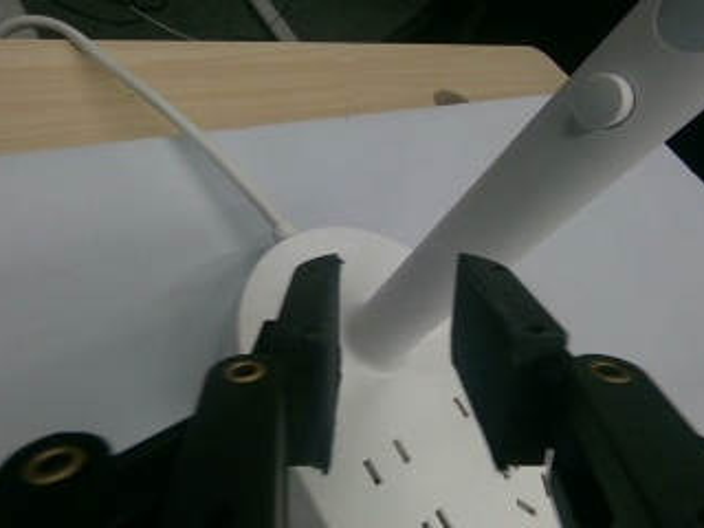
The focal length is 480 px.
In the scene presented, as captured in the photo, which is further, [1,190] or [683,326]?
[683,326]

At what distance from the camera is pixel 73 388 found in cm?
15.3

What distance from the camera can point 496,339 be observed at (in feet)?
0.262

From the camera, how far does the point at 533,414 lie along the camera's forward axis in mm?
76

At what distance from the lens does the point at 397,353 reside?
0.160 m

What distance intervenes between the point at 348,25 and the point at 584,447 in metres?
1.639

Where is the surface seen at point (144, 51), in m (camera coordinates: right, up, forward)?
(-0.120, 0.123, 0.275)

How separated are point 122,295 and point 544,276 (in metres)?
0.229

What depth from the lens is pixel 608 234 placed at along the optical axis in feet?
1.131

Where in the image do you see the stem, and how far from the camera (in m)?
(438, 265), 0.111 m

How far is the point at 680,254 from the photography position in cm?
37.4

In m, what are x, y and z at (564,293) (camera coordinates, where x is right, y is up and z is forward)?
(0.128, -0.018, 0.285)

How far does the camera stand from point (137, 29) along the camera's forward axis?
1.149 metres

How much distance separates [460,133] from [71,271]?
25.8cm

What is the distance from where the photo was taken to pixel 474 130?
13.49 inches

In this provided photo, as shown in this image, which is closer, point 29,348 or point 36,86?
point 29,348

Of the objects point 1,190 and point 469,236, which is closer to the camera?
point 469,236

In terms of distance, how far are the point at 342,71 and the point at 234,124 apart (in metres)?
0.109
